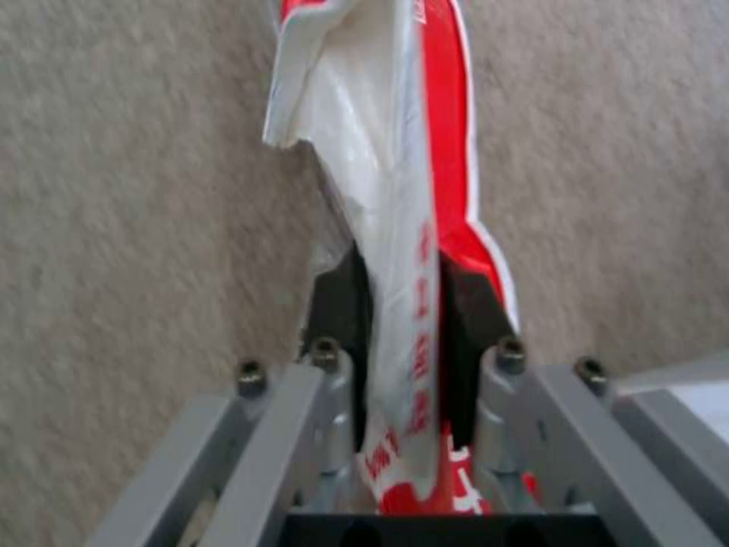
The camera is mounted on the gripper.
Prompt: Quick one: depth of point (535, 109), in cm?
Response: 17.1 centimetres.

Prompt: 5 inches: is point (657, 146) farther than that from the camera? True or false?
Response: True.

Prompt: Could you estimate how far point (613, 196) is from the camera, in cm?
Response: 18.5 centimetres.

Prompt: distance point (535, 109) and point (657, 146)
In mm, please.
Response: 82 millimetres.

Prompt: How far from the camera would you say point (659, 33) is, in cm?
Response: 19.8 centimetres.

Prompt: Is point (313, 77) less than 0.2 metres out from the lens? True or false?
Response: True.

